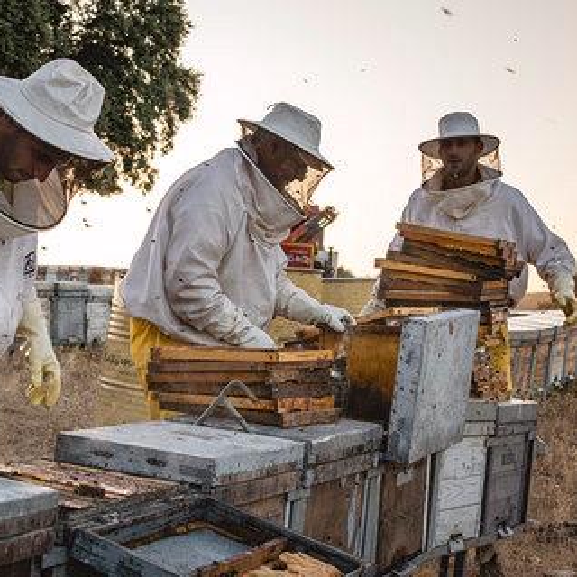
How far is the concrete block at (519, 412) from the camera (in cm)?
599.6
